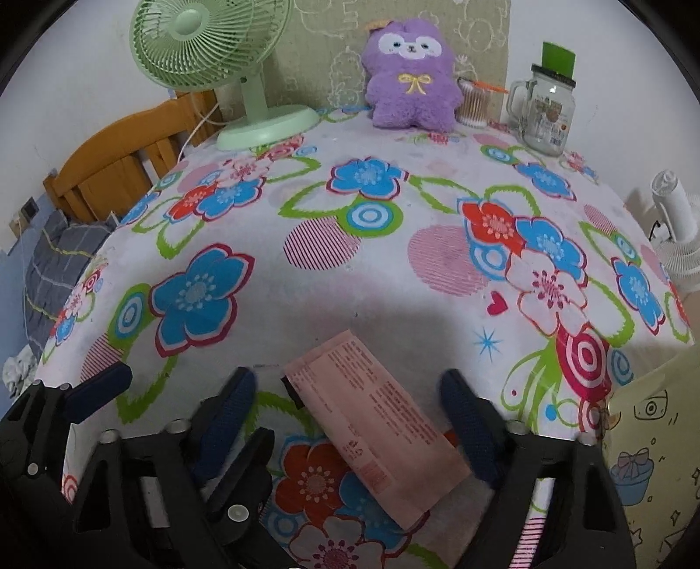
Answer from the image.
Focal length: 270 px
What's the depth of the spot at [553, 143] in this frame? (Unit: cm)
About 25.5 cm.

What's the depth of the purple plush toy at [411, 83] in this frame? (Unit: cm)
About 26.0 cm.

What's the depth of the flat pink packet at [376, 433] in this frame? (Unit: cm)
About 10.0 cm.

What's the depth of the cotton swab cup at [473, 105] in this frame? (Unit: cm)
About 30.1 cm.

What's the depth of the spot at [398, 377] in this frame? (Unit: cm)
About 12.3 cm.

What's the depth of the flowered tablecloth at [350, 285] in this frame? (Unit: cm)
About 15.7 cm.

